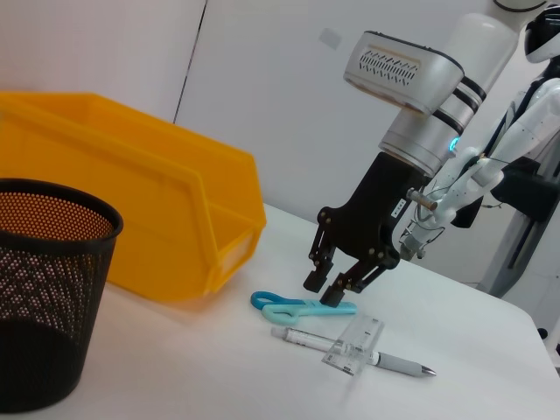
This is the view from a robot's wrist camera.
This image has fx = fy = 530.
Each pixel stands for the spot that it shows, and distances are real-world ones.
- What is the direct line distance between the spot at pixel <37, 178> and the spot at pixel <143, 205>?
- ~92 mm
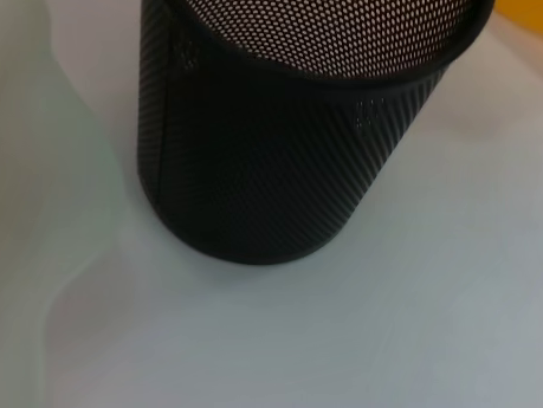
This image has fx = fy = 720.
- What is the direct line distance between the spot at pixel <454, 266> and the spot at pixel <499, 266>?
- ~17 mm
